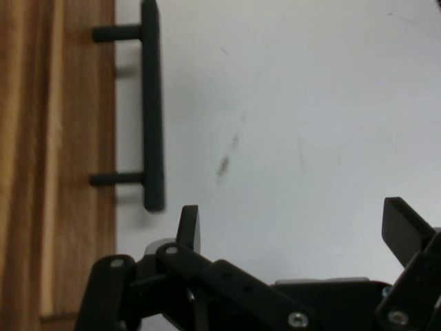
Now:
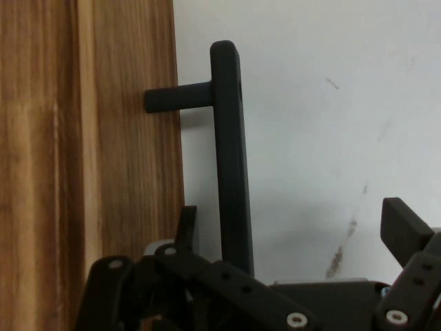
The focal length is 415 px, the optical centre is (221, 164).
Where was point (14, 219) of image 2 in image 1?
[3, 61]
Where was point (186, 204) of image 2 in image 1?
[115, 129]
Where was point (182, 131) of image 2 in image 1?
[117, 80]
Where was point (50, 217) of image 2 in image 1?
[28, 63]
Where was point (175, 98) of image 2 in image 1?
[115, 33]
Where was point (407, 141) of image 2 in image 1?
[269, 87]
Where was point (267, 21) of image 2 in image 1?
[182, 10]
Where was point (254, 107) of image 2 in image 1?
[170, 64]
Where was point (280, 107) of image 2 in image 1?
[189, 64]
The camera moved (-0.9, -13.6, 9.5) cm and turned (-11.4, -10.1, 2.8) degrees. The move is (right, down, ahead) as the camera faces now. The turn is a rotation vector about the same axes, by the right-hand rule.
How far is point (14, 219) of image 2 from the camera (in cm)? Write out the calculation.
Match in image 1: (3, 61)
Lens distortion: small
Without the rotation = (3, 61) rotated by (11.4, 10.1, -2.8) degrees = (72, -12)
Disparity in y = -12 - 219 = -231 px
Pixels from centre = -12 - 164 = -176 px
Depth = (focal length * move down - pixels from centre * move ahead) / disparity = (415 * (-13.6) - (-176) * 9.5) / (-231) = (-5644 - (-1672)) / (-231) = -3972 / (-231) = 17.2 cm
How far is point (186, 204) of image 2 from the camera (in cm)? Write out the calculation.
Match in image 1: (115, 129)
Lens distortion: small
Without the rotation = (115, 129) rotated by (11.4, 10.1, -2.8) degrees = (185, 49)
Disparity in y = 49 - 204 = -155 px
Pixels from centre = 49 - 164 = -115 px
Depth = (focal length * move down - pixels from centre * move ahead) / disparity = (415 * (-13.6) - (-115) * 9.5) / (-155) = (-5644 - (-1092.5)) / (-155) = -4551.5 / (-155) = 29.4 cm
